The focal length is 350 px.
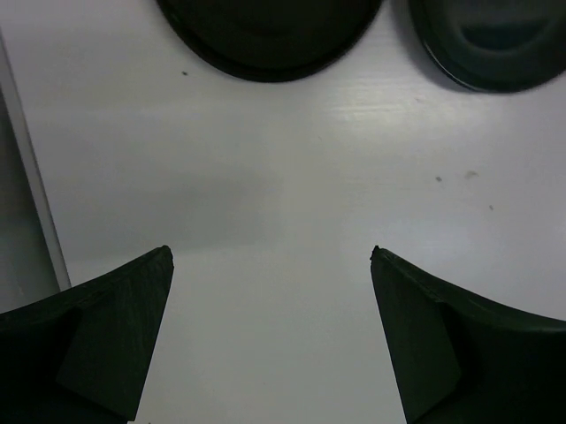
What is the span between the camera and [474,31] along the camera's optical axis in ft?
0.76

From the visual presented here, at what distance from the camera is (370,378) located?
336 mm

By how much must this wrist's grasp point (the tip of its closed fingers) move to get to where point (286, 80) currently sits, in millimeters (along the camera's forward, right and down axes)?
(84, 7, -107)

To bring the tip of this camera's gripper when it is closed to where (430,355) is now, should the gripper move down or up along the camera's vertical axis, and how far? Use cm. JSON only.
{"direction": "down", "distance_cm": 1.9}

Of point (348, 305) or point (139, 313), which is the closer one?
point (139, 313)

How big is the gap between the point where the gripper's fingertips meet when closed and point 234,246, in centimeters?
13.5

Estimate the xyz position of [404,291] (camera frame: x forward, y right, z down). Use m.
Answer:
(0.108, 0.037, 0.025)

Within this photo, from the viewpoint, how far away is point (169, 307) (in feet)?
0.96

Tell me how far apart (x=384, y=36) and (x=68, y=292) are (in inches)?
9.44

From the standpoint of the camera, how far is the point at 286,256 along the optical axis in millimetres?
286

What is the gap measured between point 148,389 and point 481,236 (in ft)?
1.08

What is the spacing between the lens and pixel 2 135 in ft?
0.79

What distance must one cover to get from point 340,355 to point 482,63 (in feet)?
0.88

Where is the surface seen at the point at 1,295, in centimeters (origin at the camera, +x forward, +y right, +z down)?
(27.9, -23.2, 6.8)

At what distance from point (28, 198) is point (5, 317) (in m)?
0.22

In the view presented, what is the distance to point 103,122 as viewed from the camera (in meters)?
0.24

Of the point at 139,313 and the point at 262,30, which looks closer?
the point at 139,313

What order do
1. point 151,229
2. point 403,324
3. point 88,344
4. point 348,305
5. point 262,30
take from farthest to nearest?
point 348,305, point 151,229, point 262,30, point 403,324, point 88,344

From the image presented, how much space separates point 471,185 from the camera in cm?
27.8

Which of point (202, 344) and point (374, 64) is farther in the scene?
point (202, 344)

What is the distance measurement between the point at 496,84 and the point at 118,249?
12.13 inches

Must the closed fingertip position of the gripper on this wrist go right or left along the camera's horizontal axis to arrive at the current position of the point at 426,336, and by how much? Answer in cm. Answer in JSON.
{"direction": "right", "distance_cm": 4.4}

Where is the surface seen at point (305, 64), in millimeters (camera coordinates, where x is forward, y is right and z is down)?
(228, 13, -97)

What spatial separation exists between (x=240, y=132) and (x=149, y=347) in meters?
0.17

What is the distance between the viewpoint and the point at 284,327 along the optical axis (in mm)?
309

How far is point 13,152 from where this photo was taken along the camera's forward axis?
0.801 ft

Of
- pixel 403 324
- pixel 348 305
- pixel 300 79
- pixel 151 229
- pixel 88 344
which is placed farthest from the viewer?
pixel 348 305
